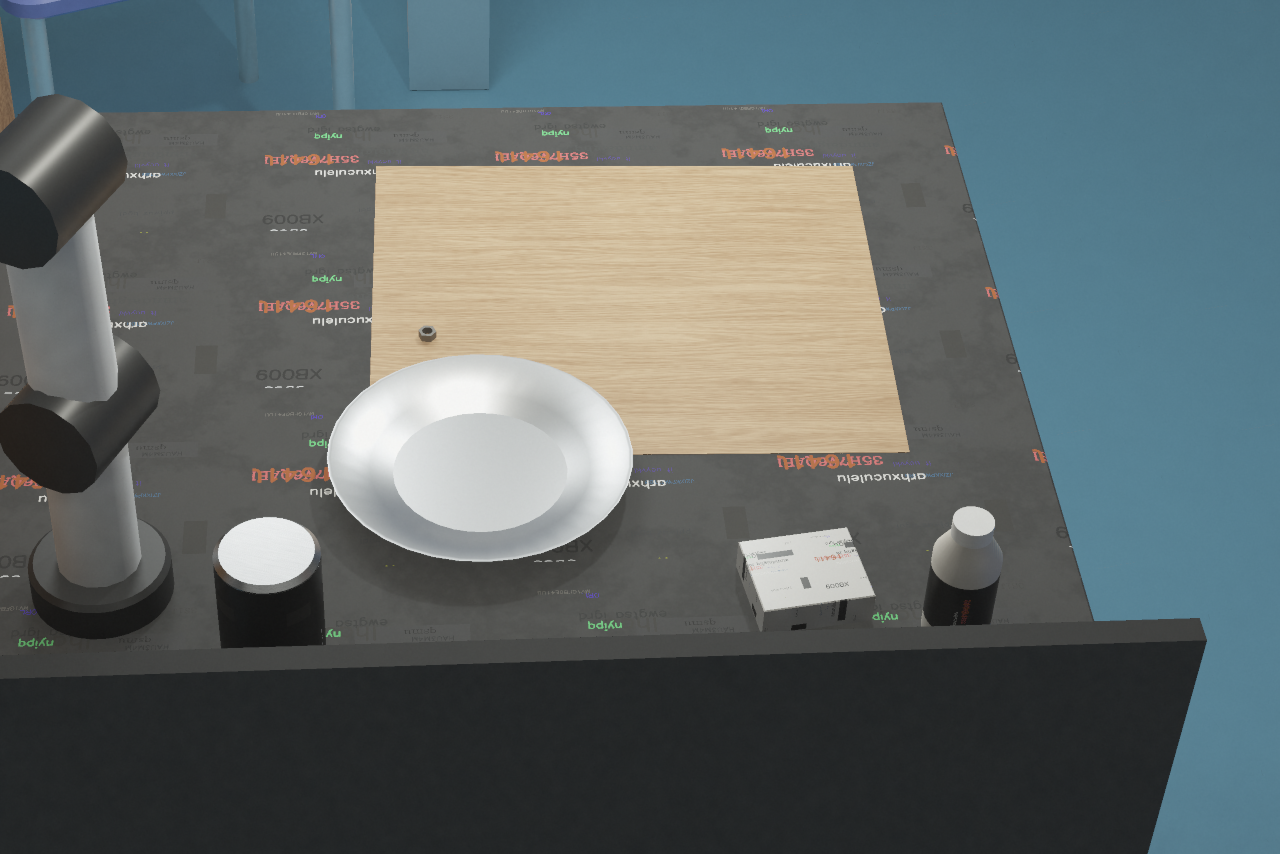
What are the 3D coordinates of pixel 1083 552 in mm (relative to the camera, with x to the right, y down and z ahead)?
(521, 147, 3021)

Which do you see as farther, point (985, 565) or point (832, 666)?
point (985, 565)

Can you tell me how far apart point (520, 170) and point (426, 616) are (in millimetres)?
551

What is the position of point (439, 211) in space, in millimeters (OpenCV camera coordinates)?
(-174, -187, 2239)

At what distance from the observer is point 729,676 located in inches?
65.24

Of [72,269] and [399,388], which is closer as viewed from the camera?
[72,269]

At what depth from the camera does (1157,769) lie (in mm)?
1757

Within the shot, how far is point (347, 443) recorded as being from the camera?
1.99 metres

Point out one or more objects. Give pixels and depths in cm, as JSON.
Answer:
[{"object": "bottle", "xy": [964, 572], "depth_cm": 182.6}, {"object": "plate", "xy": [479, 458], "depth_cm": 200.1}]

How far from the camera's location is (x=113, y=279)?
2.15 m

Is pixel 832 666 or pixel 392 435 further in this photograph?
pixel 392 435

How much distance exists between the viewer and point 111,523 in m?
1.80

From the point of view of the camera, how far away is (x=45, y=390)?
1.72 meters

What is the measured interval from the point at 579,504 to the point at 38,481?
1.363 feet

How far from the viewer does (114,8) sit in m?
3.78

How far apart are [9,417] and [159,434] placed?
0.29 m

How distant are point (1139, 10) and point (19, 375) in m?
2.30

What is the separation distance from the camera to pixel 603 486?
1.97m
